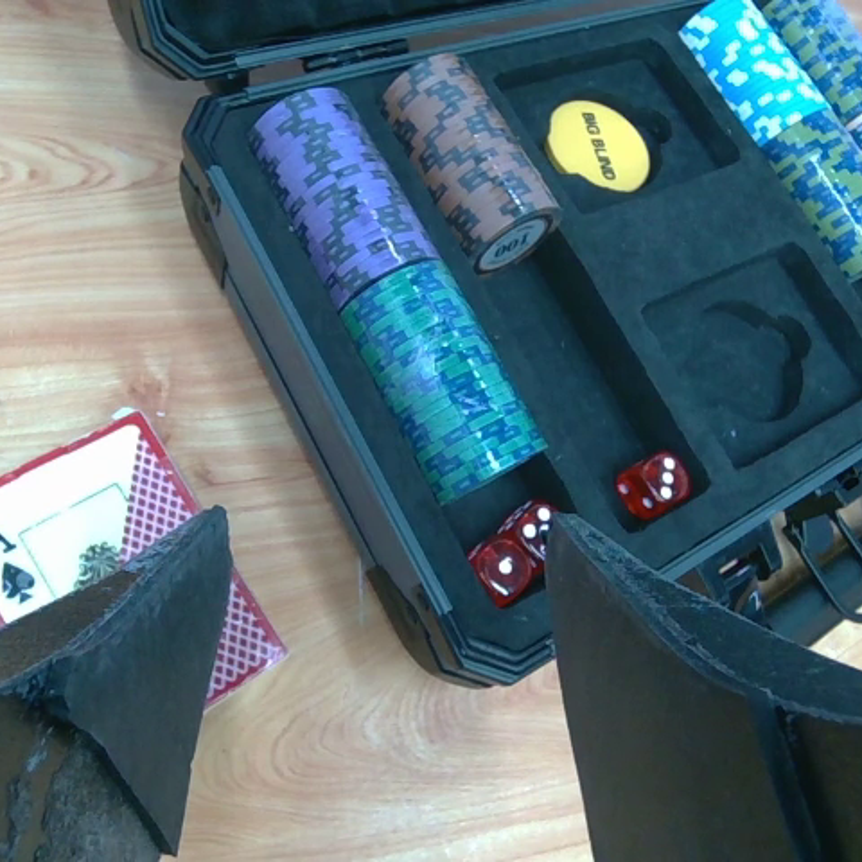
Does the dice located at 652,485 fit in 0.06 meters of space side to side? (Y/N)
Y.

From where the camera stands, is the yellow button or the dice located at 652,485 closer?
It looks like the dice is nearer.

Can you estimate how far the yellow button located at 595,144 is from the dice located at 652,485?
Just about 0.152 meters.

